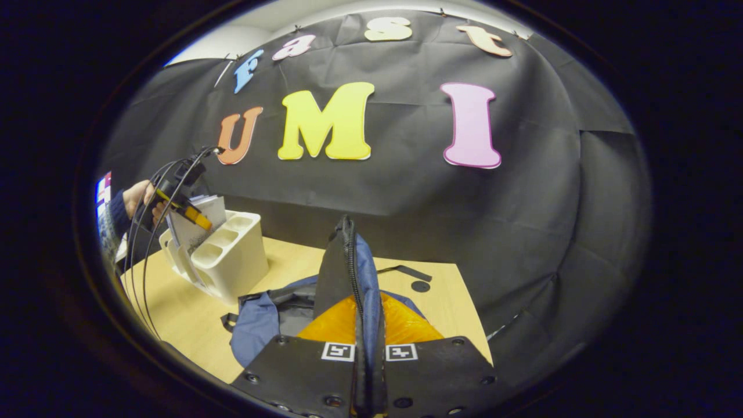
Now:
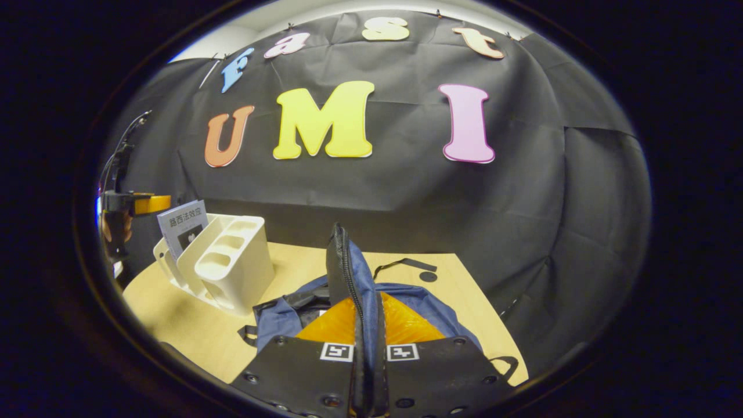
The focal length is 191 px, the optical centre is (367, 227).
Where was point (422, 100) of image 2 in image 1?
[424, 101]
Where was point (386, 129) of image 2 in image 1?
[386, 131]
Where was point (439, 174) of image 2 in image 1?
[439, 179]
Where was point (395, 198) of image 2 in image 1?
[392, 203]
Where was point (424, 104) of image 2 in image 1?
[426, 104]
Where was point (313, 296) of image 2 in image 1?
[292, 294]
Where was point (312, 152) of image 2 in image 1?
[313, 153]
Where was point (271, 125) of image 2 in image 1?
[277, 126]
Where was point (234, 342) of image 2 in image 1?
[215, 327]
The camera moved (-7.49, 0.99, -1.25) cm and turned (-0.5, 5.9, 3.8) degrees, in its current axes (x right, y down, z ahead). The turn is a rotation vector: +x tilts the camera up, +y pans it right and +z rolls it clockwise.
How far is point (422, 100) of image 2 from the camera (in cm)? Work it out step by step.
Same point in image 1: (424, 101)
Lens distortion: too large to triangulate
Depth ~ 44.7 cm
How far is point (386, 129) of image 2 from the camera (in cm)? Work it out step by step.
Same point in image 1: (386, 131)
Lens distortion: too large to triangulate
Depth ~ 50.0 cm
